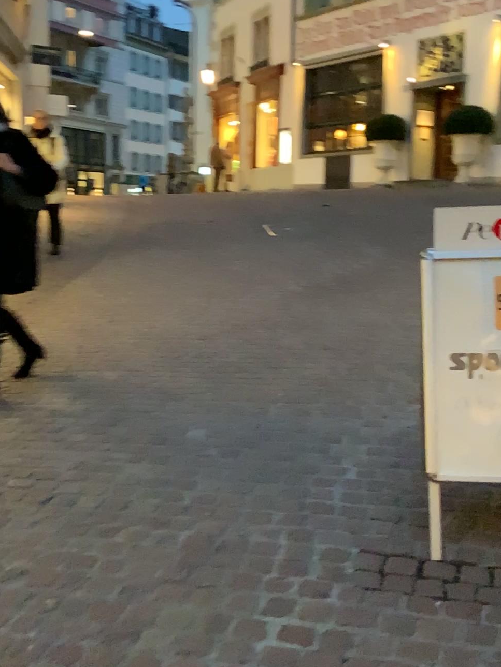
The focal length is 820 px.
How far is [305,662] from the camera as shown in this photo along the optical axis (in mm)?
2113

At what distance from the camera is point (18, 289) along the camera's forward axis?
4417 mm

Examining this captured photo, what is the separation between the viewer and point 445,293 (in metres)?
2.67

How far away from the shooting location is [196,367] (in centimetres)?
480

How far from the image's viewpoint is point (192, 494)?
3117 mm

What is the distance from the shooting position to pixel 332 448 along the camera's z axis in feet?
11.4

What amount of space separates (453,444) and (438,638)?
2.12 ft

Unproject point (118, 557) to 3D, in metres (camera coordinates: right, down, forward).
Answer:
(-0.43, 0.73, 2.70)

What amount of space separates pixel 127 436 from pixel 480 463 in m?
1.72

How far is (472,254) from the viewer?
267 cm

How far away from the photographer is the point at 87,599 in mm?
2450

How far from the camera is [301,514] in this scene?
2923 millimetres

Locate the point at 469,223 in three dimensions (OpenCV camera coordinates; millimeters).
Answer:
(715, -361, 2679)

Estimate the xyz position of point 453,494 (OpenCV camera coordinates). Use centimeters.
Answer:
(71, 56, 289)
